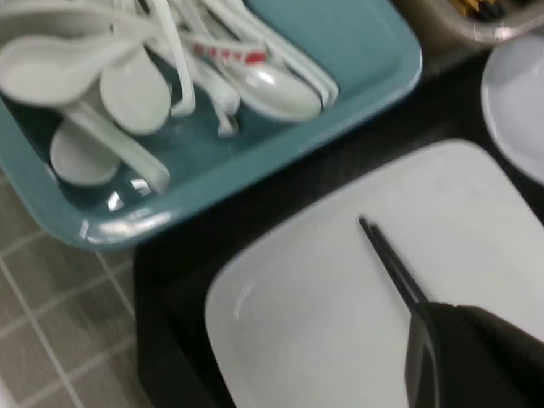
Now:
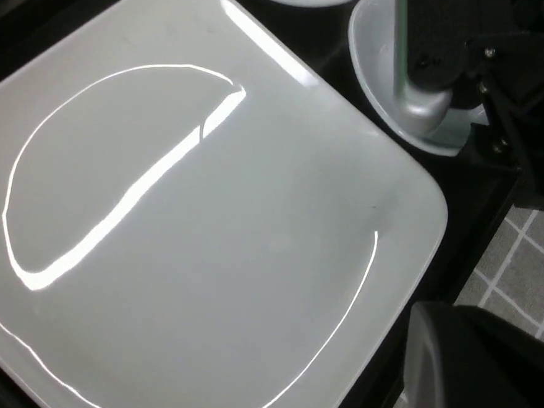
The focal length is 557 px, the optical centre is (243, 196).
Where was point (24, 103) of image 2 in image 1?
[316, 233]
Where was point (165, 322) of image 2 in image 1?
out of view
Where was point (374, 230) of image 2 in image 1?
out of view
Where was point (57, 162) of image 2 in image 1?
[333, 292]
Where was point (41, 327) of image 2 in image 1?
out of view
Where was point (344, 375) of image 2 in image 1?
out of view
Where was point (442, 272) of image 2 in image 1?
out of view
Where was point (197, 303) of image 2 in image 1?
out of view
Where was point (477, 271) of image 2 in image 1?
out of view
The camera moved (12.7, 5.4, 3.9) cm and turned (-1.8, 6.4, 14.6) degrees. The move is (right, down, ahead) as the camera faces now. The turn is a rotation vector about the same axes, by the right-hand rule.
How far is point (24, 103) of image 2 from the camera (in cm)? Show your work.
Match in image 1: (316, 233)
Lens distortion: small
Corrected for the turn = (316, 233) rotated by (1.8, -6.4, -14.6) degrees = (259, 204)
Disparity in x = 259 - 24 = 235 px
Pixels from centre = 259 - 243 = 16 px
Depth = (focal length × move right - pixels from centre × move ahead) / disparity = (557 × 12.7 - 16 × 3.9) / 235 = (7073.9 - 62.4) / 235 = 7011.5 / 235 = 29.8 cm
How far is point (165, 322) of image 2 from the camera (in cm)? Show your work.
Match in image 1: out of view, so can't triangulate
Depth ≈ 28.0 cm
